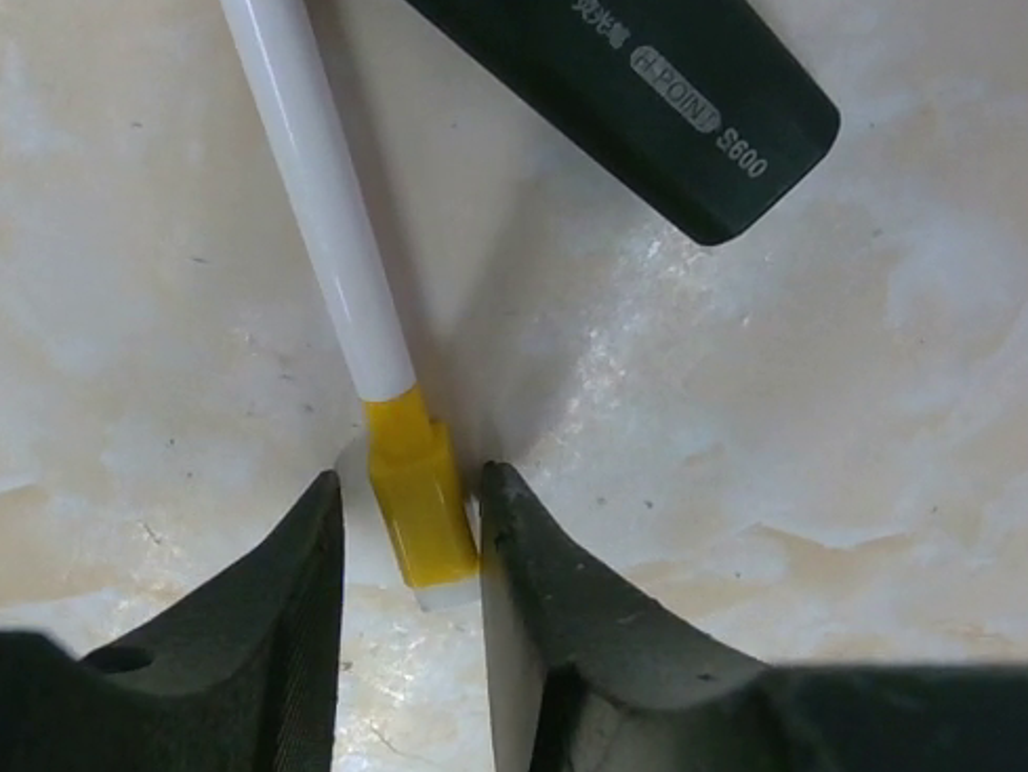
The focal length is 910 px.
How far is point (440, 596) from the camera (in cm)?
15.6
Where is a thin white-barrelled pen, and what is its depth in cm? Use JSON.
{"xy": [307, 137], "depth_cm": 11.6}
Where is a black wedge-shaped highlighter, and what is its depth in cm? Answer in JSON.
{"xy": [564, 19], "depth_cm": 10.3}
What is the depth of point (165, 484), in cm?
15.2
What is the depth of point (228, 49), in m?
0.119
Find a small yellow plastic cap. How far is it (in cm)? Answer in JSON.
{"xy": [421, 495], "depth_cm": 14.1}
